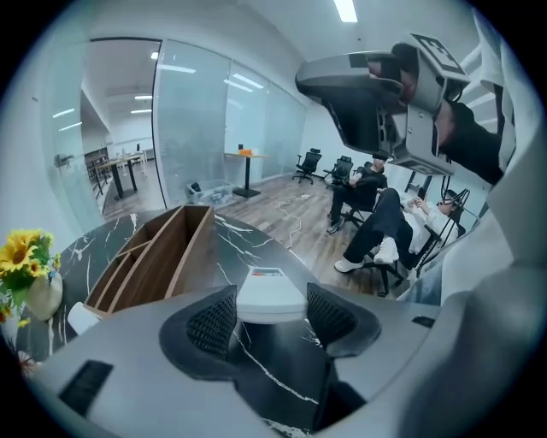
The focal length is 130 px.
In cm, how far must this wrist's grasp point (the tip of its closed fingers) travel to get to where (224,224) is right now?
30.9

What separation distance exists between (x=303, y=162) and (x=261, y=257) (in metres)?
4.117

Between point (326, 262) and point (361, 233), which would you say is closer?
point (361, 233)

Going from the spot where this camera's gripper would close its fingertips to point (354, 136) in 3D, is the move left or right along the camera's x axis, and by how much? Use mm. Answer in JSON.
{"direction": "right", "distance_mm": 95}

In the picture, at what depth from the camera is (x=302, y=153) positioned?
4369mm

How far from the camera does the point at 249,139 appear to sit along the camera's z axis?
2.340 m

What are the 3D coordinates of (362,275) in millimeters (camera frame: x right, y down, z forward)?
(948, 562, 1137)

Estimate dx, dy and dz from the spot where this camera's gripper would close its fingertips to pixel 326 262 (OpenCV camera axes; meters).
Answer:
(0.569, 0.378, 1.164)

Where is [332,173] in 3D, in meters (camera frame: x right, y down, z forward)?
(1.748, -1.395, 3.405)

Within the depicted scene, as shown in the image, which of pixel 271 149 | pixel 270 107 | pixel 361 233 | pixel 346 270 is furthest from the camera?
pixel 271 149

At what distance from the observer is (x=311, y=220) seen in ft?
6.443

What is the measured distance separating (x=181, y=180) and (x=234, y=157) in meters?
1.062

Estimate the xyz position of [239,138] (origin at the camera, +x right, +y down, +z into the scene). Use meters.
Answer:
(-0.608, -1.559, 2.135)

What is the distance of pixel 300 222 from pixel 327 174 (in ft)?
10.840

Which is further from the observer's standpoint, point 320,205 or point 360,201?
point 320,205

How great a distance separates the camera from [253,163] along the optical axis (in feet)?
8.920

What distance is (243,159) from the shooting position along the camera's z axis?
244.0 cm

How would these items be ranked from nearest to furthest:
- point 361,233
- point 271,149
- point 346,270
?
point 361,233 < point 346,270 < point 271,149

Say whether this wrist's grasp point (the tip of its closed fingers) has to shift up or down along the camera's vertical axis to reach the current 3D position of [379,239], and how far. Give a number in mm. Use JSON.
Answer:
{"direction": "down", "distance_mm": 90}

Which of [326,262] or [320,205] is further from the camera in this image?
[320,205]

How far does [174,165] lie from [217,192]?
0.734m

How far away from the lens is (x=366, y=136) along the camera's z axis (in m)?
0.120

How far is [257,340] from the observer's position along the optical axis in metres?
0.154

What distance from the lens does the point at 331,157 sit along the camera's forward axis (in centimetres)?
394.9

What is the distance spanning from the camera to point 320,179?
14.880 ft

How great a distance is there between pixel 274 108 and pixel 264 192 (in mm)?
2032

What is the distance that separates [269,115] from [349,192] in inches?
96.53
